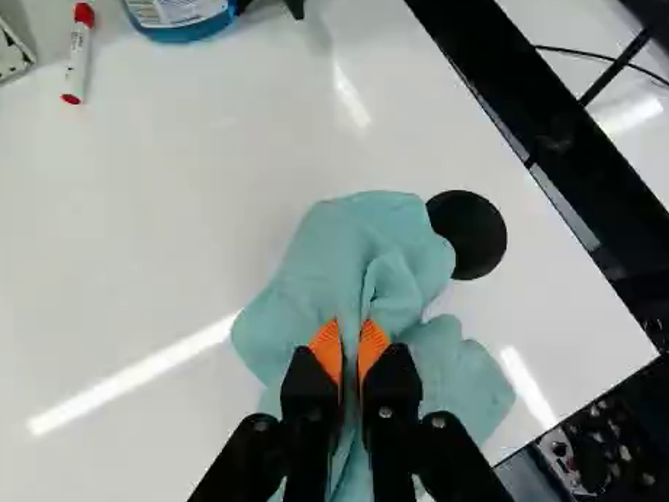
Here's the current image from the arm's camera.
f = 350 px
What's the depth to the surface at (x=206, y=16)? -> 377 mm from the camera.
How far does the surface at (x=616, y=48) lie from the point of view of this shot? -> 375 mm.
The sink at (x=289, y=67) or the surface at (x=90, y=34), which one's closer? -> I can't spot any sink.
Point to a black round disc. -> (x=468, y=234)
At which pixel can you see the red-capped marker, and how far away, in millimetres? -> (x=80, y=54), 386 mm
